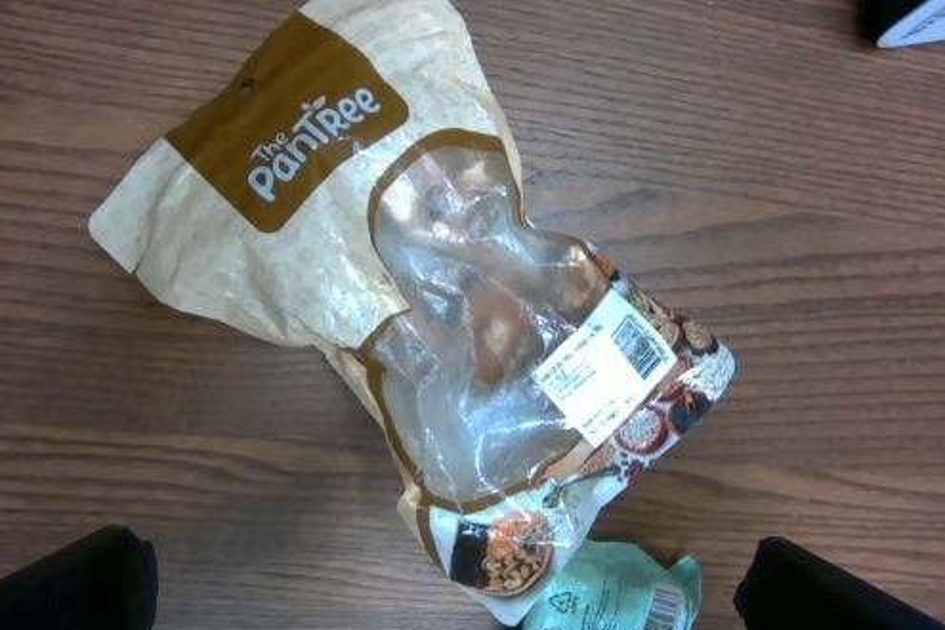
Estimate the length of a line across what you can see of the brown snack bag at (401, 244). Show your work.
True span ≈ 20.8 cm
Endpoints: (231, 83), (639, 470)
Apparent span = √((639 - 231)² + (470 - 83)²) = 562 px
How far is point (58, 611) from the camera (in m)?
0.076
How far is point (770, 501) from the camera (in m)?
0.291
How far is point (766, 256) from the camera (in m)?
0.282
